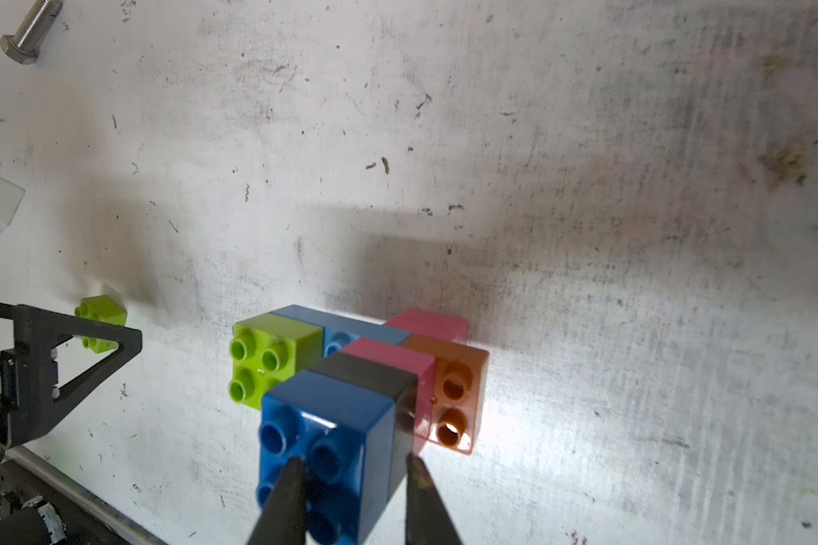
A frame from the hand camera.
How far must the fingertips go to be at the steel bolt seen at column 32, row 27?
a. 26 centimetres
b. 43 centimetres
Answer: b. 43 centimetres
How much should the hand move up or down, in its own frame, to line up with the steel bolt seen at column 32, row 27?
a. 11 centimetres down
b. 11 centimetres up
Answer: b. 11 centimetres up
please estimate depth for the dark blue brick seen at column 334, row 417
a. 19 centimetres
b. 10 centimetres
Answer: b. 10 centimetres
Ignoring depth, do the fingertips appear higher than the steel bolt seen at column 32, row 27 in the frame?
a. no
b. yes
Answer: a. no
